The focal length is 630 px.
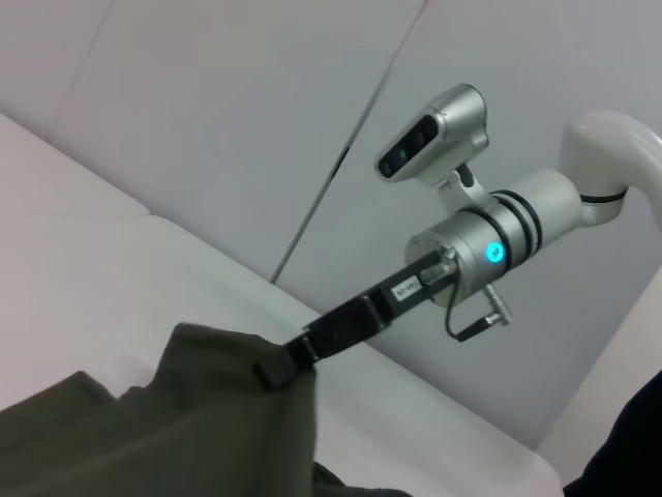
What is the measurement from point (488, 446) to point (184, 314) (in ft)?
1.118

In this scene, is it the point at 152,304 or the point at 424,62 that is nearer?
the point at 152,304

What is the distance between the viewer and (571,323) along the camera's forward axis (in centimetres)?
72.8

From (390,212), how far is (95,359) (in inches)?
17.00

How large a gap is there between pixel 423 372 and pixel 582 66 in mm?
391

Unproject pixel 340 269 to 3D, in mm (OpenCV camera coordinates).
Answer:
(22, 22, 788)

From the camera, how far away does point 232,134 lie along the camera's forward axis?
80.7cm

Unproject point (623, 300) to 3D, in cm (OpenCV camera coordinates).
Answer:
(33.6, 5.4, 71.3)

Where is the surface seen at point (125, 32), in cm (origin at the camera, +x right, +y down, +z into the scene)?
(-25.8, -28.6, 82.9)

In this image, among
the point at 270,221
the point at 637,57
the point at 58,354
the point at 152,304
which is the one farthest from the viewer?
the point at 270,221

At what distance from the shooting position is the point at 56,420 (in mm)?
343

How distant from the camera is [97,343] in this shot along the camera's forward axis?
0.444 meters

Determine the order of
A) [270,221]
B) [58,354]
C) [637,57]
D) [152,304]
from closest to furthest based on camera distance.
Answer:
[58,354] → [152,304] → [637,57] → [270,221]

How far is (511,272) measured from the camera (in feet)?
2.415

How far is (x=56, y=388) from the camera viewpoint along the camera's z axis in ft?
1.210

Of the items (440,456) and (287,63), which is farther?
(287,63)

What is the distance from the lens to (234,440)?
14.81 inches

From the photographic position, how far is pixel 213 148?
0.815 meters

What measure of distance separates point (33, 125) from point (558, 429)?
2.654 feet

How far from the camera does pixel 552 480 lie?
2.161ft

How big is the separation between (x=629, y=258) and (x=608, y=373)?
174 millimetres

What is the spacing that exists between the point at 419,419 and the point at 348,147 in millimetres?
336

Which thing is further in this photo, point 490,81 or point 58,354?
point 490,81
